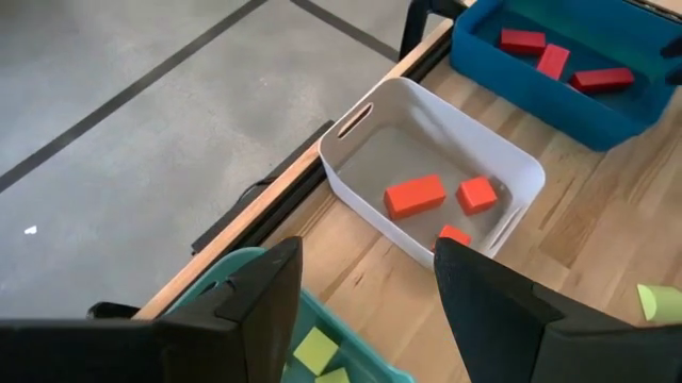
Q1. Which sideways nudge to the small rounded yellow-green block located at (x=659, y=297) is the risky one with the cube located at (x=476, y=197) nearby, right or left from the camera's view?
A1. Left

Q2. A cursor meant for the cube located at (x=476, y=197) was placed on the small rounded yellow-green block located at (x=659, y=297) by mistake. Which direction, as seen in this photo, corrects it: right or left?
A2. Left

